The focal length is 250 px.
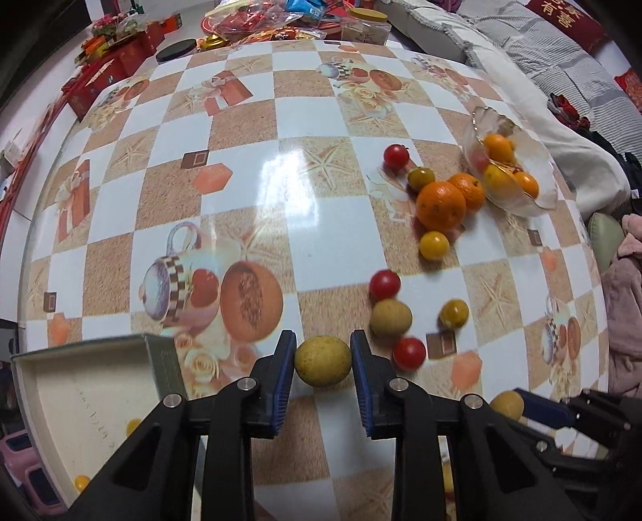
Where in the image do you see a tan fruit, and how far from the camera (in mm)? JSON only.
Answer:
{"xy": [323, 362], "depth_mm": 104}

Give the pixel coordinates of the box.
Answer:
[96,385]

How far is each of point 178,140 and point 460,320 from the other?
28.3 cm

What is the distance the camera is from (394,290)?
14.9 centimetres

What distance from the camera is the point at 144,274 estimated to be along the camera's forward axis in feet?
0.488

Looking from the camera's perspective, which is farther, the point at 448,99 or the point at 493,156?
the point at 448,99

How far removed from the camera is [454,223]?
0.158 m

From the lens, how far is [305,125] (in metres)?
0.197

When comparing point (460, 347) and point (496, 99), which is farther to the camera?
point (496, 99)

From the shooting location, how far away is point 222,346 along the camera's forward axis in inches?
5.64

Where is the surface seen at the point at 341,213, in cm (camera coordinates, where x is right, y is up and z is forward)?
(1.3, 4.3, 17.5)

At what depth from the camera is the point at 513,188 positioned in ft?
0.496

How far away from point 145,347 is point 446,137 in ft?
1.097

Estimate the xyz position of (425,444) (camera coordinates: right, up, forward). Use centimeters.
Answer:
(2.7, -4.6, 5.1)

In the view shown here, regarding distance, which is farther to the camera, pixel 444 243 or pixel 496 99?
pixel 496 99

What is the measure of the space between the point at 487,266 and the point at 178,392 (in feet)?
0.821

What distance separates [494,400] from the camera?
0.136 m

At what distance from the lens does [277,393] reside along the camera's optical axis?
78 millimetres

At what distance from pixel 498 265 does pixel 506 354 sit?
0.079m
